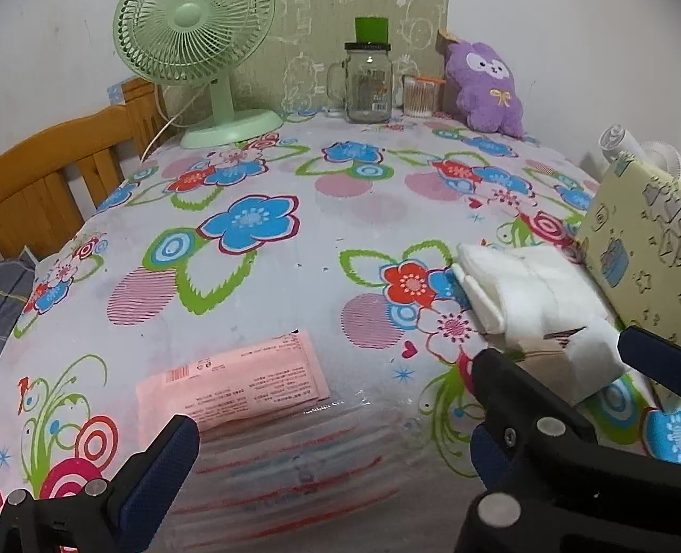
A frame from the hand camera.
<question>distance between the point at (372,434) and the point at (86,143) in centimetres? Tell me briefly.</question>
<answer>roughly 76.2cm</answer>
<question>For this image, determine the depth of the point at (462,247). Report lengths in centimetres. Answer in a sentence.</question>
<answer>Its depth is about 18.9cm.</answer>
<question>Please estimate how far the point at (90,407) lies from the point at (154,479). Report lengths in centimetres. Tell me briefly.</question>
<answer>approx 10.7cm</answer>
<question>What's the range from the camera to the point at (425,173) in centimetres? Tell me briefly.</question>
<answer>Close to 32.9cm.</answer>
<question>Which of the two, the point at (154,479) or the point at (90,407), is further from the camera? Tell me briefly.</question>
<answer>Probably the point at (90,407).</answer>
